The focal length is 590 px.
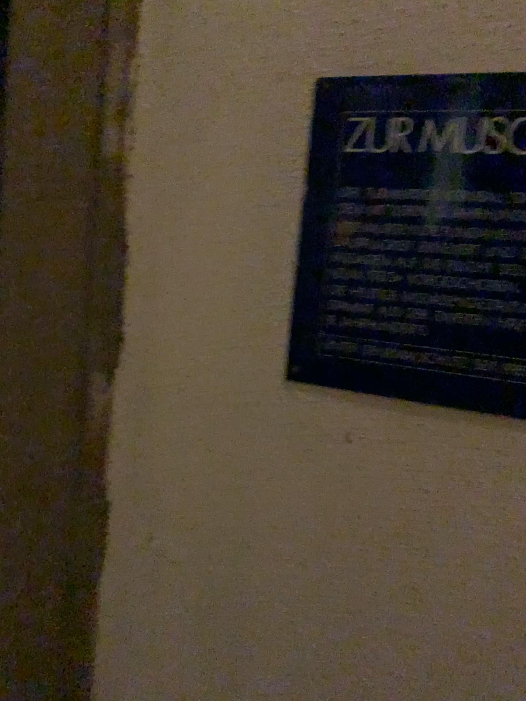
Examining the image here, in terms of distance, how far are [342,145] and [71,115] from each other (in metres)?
0.33

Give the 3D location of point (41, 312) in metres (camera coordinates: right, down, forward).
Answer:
(-0.26, -0.04, 0.70)

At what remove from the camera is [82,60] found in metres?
0.65

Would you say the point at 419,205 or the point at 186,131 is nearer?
the point at 419,205

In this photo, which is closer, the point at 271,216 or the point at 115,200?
the point at 271,216

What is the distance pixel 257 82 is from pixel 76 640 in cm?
64

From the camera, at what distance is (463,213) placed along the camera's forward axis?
19.5 inches

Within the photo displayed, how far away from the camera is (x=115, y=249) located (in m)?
0.62

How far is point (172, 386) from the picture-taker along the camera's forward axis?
2.01 ft

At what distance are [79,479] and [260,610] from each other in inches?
10.1

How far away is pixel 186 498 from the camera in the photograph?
0.62 m

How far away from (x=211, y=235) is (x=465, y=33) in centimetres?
28

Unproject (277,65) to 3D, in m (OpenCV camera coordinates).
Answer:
(0.01, -0.26, 0.55)

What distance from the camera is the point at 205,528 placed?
61 cm

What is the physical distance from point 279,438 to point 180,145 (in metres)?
0.31

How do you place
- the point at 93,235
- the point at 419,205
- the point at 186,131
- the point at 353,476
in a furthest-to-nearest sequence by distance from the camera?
1. the point at 93,235
2. the point at 186,131
3. the point at 353,476
4. the point at 419,205

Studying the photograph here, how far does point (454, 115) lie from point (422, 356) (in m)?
0.21

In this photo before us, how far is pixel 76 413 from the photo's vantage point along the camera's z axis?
0.70m

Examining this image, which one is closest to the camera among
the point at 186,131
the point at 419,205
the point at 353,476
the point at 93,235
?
the point at 419,205

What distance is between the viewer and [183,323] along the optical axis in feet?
1.98

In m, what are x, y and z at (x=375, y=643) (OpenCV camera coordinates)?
(0.11, 0.28, 0.55)

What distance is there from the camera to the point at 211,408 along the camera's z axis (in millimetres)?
598

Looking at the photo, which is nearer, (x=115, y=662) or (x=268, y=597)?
(x=268, y=597)
